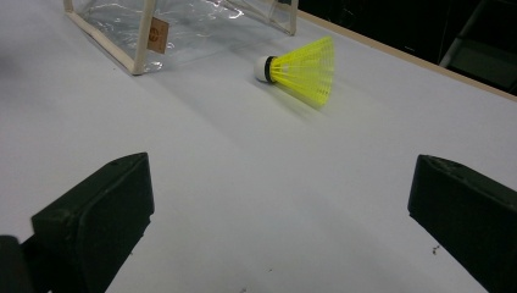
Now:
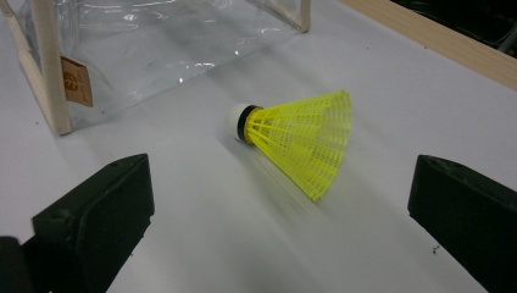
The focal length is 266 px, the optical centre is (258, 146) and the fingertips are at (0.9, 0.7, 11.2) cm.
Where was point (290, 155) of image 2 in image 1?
[302, 79]
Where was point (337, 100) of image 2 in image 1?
[326, 43]
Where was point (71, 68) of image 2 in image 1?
[157, 24]
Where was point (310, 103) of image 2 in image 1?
[310, 47]
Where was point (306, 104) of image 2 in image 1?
[308, 48]
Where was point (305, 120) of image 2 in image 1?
[309, 57]
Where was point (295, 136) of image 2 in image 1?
[304, 68]
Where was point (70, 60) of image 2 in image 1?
[158, 19]
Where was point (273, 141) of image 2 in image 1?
[290, 74]
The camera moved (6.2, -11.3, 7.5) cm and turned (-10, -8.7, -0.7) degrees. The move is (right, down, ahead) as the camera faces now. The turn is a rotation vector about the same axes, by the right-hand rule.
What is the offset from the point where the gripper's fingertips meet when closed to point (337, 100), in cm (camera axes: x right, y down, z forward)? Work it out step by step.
Same point in image 1: (326, 43)
Lens distortion: small
With the camera's turn undone = (326, 43) rotated by (10, 8.7, 0.7) degrees = (382, -22)
Shift in y = -22 - 100 = -122 px
Pixels from centre = -22 - 146 = -168 px
Depth = (focal length * move down - pixels from centre * move ahead) / shift = (266 * (-11.3) - (-168) * 7.5) / (-122) = (-3005.8 - (-1260)) / (-122) = -1745.8 / (-122) = 14.3 cm
Right of the camera = (x - centre x) * depth / focal length = (337 - 258) * 14.3 / 266 = 4.2 cm
Down from the camera = (y - centre y) * depth / focal length = (100 - 146) * 14.3 / 266 = -2.5 cm
Offset = (right, down, depth) - fingertips = (4.2, -2.5, 14.3) - (0.9, 0.7, 11.2) = (3.3, -3.2, 3.1) cm
Between the fingers? no
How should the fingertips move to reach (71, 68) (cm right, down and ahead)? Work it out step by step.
Same point in image 1: (157, 24)
Lens distortion: small
With the camera's turn undone = (157, 24) rotated by (10, 8.7, 0.7) degrees = (195, -31)
Shift in x = 195 - 71 = 124 px
Pixels from centre = 195 - 258 = -63 px
Depth = (focal length * move right - pixels from centre * move ahead) / shift = (266 * 6.2 - (-63) * 7.5) / 124 = (1649.2 - (-472.5)) / 124 = 2121.7 / 124 = 17.1 cm
Right of the camera = (x - centre x) * depth / focal length = (71 - 258) * 17.1 / 266 = -12.0 cm
Down from the camera = (y - centre y) * depth / focal length = (68 - 146) * 17.1 / 266 = -5.0 cm
Offset = (right, down, depth) - fingertips = (-12.0, -5.0, 17.1) - (0.9, 0.7, 11.2) = (-12.9, -5.7, 5.9) cm
Between the fingers? no
